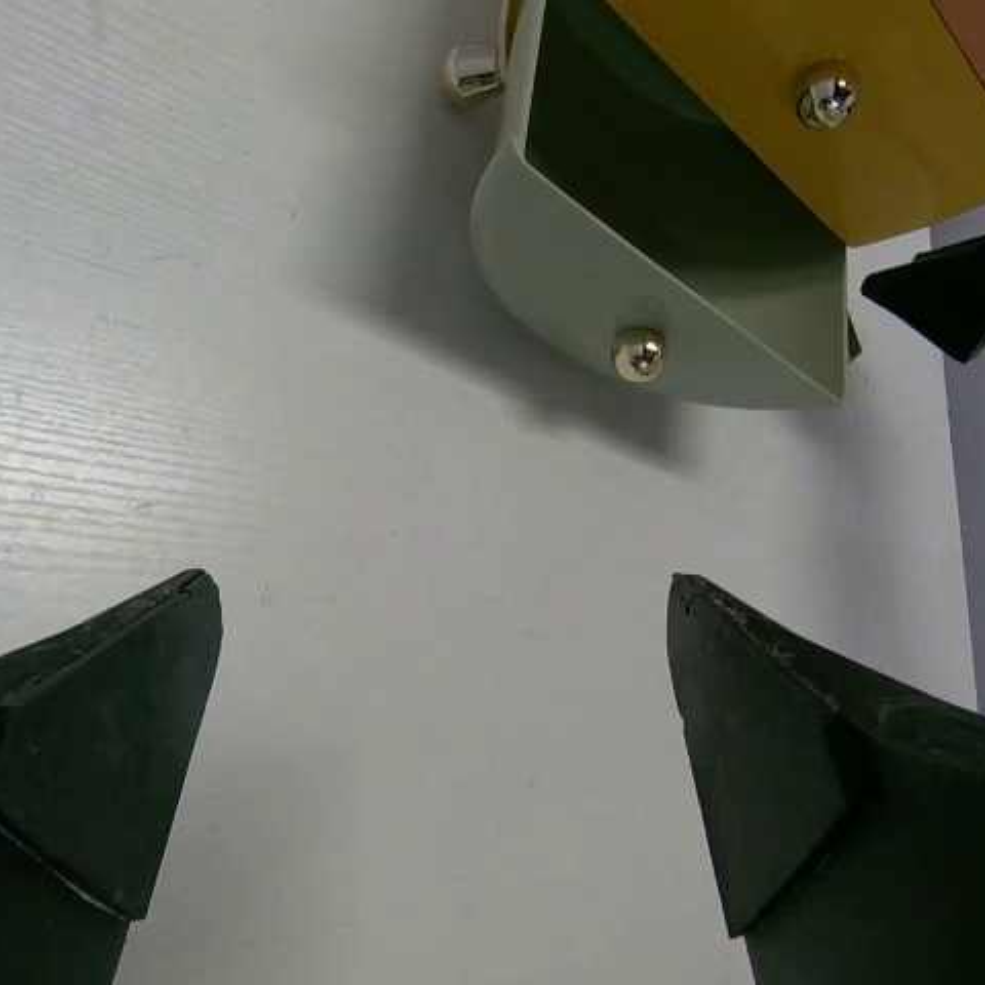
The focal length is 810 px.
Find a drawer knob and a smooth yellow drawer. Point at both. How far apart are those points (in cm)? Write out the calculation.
Drawer knob: pixel (828, 97), depth ≈ 29.1 cm
Smooth yellow drawer: pixel (924, 152), depth ≈ 32.4 cm
Gap in the image plane ≈ 5.5 cm
Depth gap = 32.4 - 29.1 = 3.3 cm
Total distance = sqrt(gap in the image plane^2 + depth gap^2) = sqrt(5.5^2 + 3.3^2) = 6.4 cm
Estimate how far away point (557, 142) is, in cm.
37.7
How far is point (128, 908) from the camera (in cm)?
11.1
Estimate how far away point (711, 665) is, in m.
0.121
